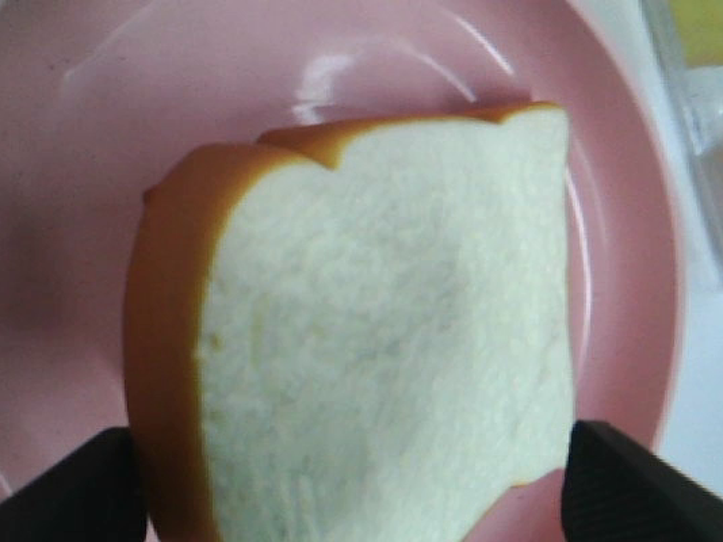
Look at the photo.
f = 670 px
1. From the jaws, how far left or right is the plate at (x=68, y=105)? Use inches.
2.4 inches left
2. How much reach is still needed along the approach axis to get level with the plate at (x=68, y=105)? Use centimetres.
4.7 centimetres
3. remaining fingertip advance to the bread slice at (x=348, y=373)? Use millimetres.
5 millimetres
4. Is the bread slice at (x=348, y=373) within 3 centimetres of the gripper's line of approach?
Yes
